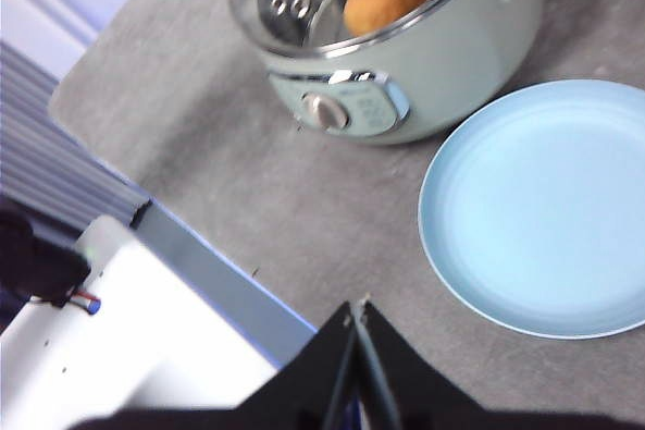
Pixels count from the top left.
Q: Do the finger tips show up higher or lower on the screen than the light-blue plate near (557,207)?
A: lower
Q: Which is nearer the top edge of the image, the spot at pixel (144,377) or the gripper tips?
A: the gripper tips
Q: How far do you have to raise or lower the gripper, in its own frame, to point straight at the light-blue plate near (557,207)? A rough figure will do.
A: 5 cm down
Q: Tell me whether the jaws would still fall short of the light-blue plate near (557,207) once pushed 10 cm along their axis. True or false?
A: true
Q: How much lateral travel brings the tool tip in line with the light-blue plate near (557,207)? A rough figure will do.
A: 15 cm to the right
